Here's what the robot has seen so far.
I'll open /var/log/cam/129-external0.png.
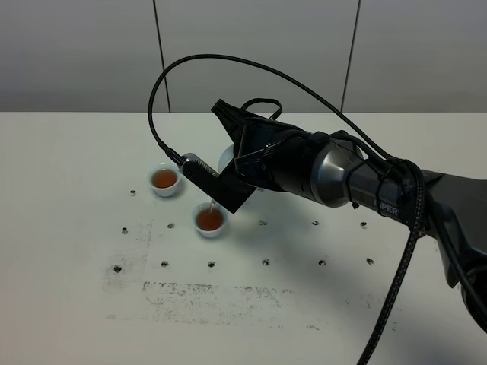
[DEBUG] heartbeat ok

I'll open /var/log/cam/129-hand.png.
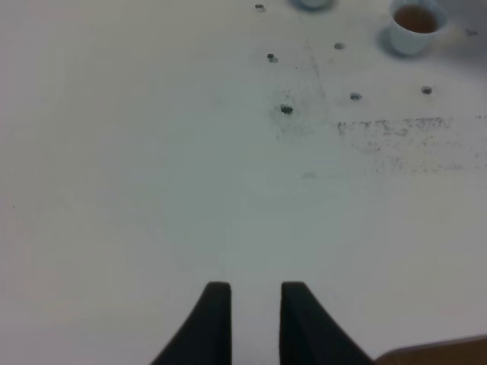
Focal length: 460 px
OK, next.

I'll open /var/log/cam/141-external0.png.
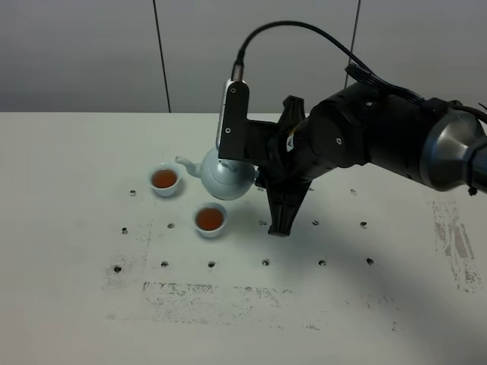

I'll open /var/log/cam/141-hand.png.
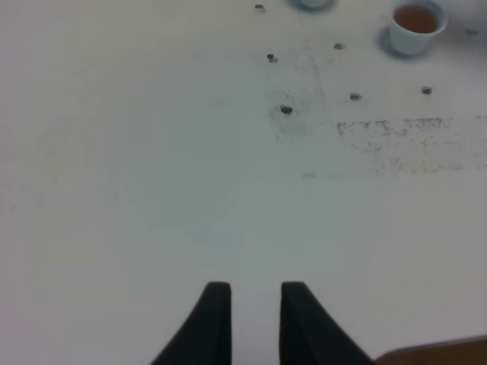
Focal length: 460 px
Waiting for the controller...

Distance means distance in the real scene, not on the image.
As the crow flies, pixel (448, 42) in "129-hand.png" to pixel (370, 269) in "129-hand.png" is 0.277 m.
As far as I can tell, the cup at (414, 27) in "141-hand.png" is 0.458 m from the camera.
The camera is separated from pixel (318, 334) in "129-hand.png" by 0.092 m.
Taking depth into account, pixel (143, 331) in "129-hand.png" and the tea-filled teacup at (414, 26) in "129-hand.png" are 0.375 m apart.
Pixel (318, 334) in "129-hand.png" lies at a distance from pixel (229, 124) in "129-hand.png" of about 0.334 m.
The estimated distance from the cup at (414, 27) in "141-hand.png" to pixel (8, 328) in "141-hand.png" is 0.435 m.
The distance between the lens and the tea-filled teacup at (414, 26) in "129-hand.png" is 0.458 m.
